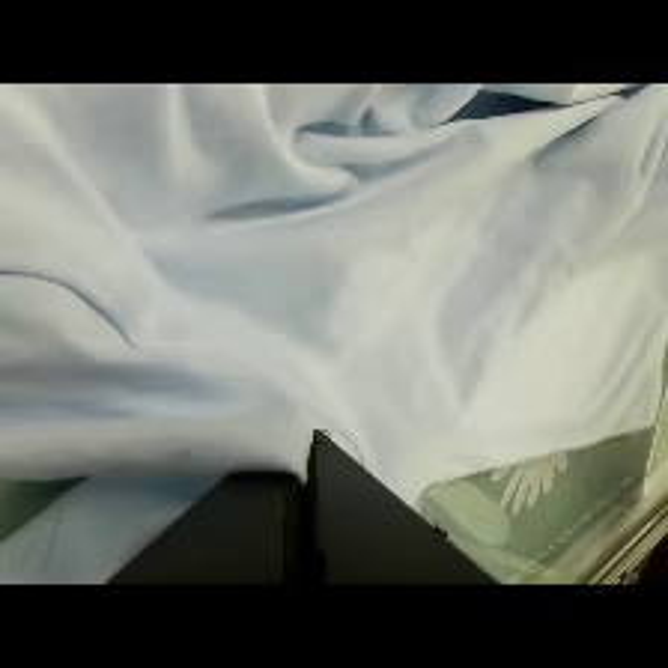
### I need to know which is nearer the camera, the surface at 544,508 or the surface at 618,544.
the surface at 544,508

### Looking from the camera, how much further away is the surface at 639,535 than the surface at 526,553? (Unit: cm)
approx. 16.1 cm

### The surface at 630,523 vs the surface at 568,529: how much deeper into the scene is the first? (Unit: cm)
approx. 9.5 cm

